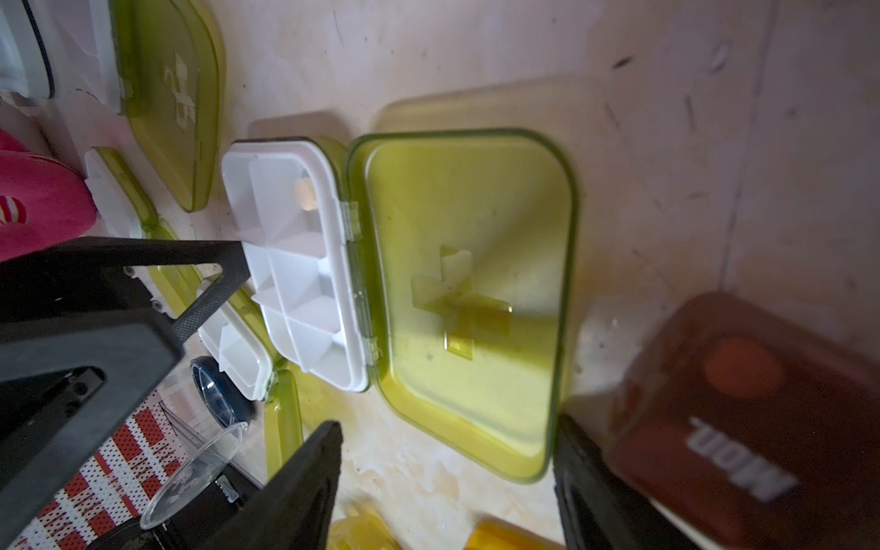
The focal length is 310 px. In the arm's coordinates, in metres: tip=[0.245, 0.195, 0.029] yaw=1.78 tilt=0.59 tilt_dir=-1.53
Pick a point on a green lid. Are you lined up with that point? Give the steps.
Green lid: pixel (169, 46)
Spot straight below the gripper: (475, 402)
Gap right in the picture ≈ -0.161 m
Gap up in the picture ≈ 0.120 m
Picture right, in the arm's axes = (cos(yaw), sin(yaw)) = (cos(1.78), sin(1.78)) = (-0.208, 0.978)
Picture up, in the arm's axes = (-sin(yaw), cos(yaw)) = (-0.978, -0.208)
Move = gap right * picture right + gap up * picture up = -0.161 * (-0.208, 0.978) + 0.120 * (-0.978, -0.208) = (-0.084, -0.182) m
New position = tip + move = (0.245, 0.195) + (-0.084, -0.182) = (0.161, 0.013) m
Length of the move = sqrt((-0.084)^2 + (-0.182)^2) = 0.200 m
Lined up (within 0.02 m)? 0.200 >= 0.02, so no
